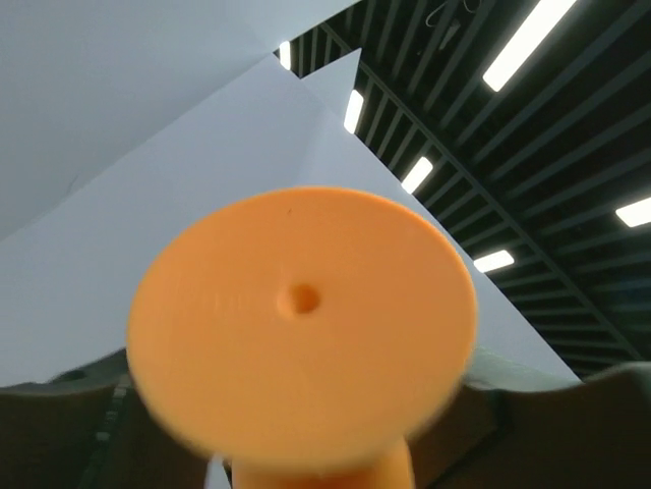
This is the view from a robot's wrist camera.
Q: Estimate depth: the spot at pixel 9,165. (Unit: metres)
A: About 0.680 m from the camera.
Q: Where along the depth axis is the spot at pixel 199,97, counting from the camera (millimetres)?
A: Approximately 884 mm.
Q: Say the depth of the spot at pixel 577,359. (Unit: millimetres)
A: Its depth is about 3037 mm.
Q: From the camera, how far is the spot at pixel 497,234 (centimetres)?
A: Its depth is about 286.0 cm.
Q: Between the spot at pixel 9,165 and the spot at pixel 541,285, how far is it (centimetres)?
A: Roughly 303.4 cm in a straight line.
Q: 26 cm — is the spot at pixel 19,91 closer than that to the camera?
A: No.
